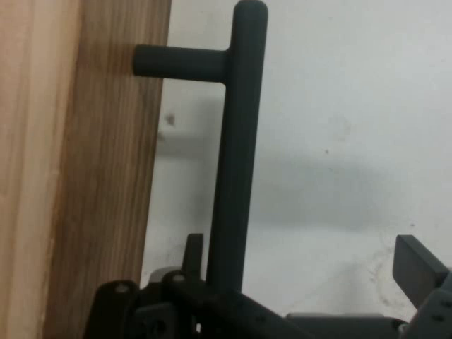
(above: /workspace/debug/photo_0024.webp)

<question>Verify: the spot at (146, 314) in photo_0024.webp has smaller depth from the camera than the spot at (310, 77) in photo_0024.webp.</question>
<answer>yep</answer>
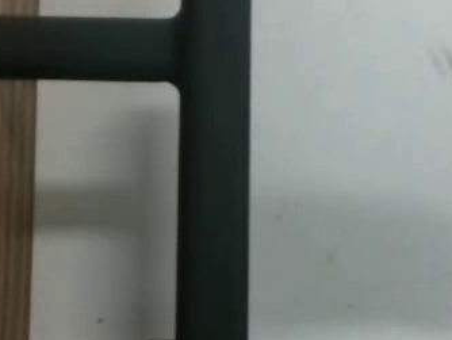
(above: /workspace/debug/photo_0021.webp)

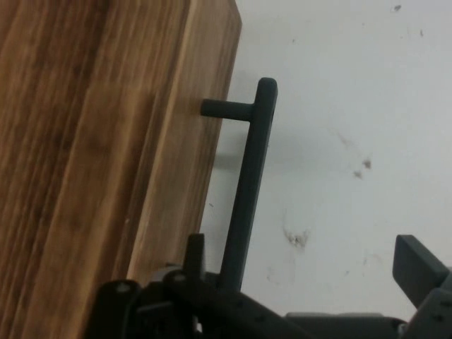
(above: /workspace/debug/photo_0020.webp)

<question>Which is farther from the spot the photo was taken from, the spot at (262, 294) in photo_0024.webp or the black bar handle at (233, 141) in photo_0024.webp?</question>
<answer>spot at (262, 294) in photo_0024.webp</answer>
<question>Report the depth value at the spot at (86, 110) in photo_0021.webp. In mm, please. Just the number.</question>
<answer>249</answer>
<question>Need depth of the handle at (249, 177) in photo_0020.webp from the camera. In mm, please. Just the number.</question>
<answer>311</answer>
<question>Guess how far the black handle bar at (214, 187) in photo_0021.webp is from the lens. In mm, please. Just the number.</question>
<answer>141</answer>
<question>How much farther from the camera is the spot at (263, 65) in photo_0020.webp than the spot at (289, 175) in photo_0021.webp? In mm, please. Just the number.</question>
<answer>157</answer>
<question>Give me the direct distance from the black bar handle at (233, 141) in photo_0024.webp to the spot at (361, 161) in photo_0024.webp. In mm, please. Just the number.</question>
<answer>122</answer>
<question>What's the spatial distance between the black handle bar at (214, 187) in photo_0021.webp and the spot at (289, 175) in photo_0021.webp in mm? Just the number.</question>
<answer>108</answer>
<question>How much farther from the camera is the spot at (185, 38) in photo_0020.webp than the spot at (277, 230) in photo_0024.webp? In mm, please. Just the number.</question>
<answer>46</answer>
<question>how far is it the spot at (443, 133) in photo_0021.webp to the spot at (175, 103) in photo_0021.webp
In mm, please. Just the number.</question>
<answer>81</answer>
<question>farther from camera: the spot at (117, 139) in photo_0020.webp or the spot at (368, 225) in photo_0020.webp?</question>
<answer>spot at (368, 225) in photo_0020.webp</answer>
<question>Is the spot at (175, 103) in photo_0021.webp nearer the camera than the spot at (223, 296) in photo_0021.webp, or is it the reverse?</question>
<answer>spot at (223, 296) in photo_0021.webp</answer>
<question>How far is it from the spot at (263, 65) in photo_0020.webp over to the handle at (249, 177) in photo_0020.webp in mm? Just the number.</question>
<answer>142</answer>
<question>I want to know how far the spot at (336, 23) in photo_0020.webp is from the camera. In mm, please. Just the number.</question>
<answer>397</answer>
